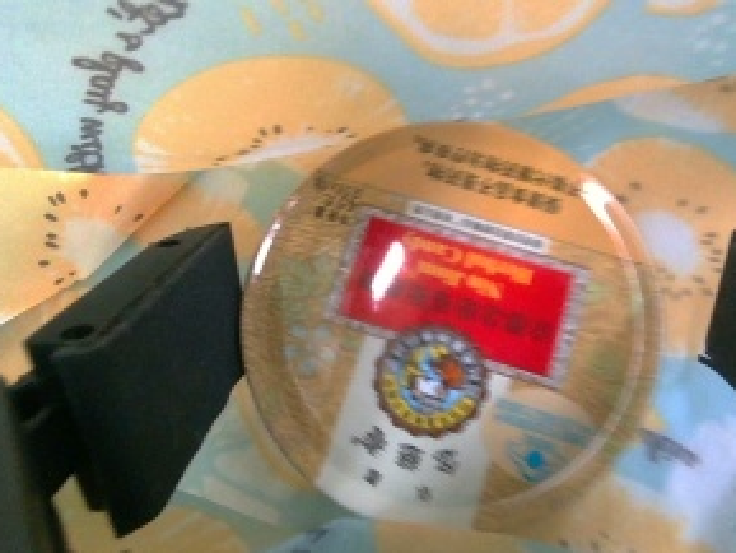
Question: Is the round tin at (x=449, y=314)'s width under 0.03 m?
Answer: No.

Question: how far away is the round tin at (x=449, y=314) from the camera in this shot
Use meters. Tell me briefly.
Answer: 0.091 m from the camera.

